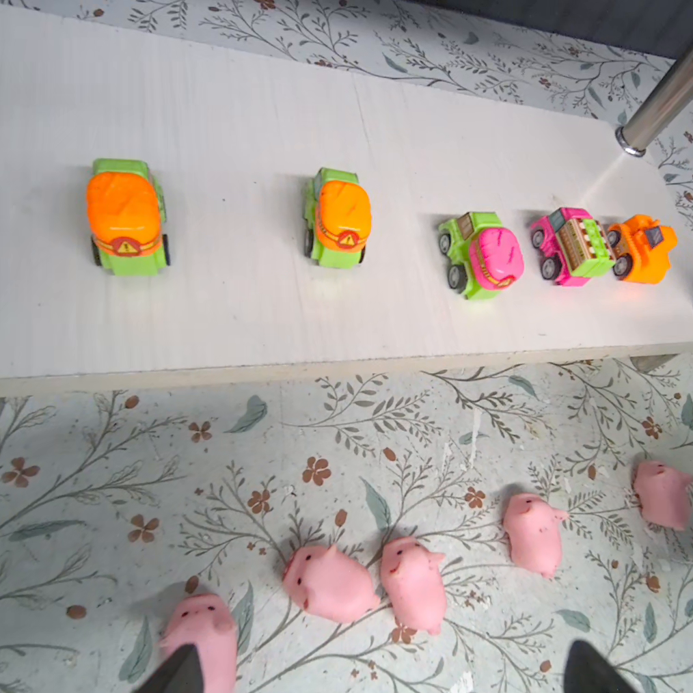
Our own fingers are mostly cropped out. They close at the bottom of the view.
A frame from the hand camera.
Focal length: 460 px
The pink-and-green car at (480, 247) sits 0.205 m from the gripper's fingertips.
